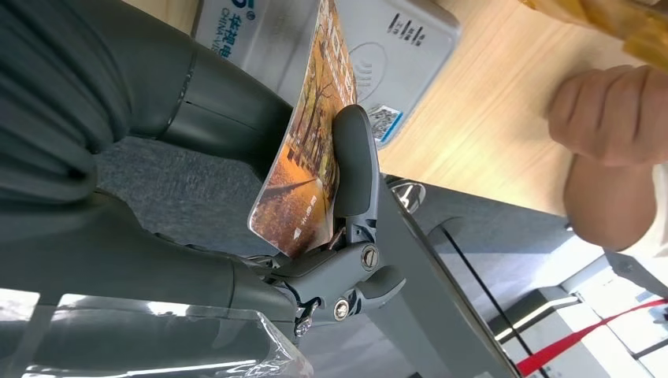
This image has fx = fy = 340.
Please tell me the depth of the spot at pixel [229, 16] as seen from the camera.
Answer:
131 mm.
what is distance of the spot at pixel [254, 63] to the camera
Answer:
147 mm.
Depth to the spot at pixel [623, 132], please.
Answer:
259 mm.
please estimate depth for the spot at pixel [289, 26]
Answer:
141 mm.
Camera distance of the spot at pixel [245, 52]?
Answer:
142 mm.
Tell me how far it is between the spot at pixel [623, 132] and the spot at pixel [254, 63].
Answer:
281 mm.
Can you tell me which is farther away, the spot at pixel [591, 94] or the spot at pixel [297, 35]?
Answer:
The spot at pixel [591, 94].
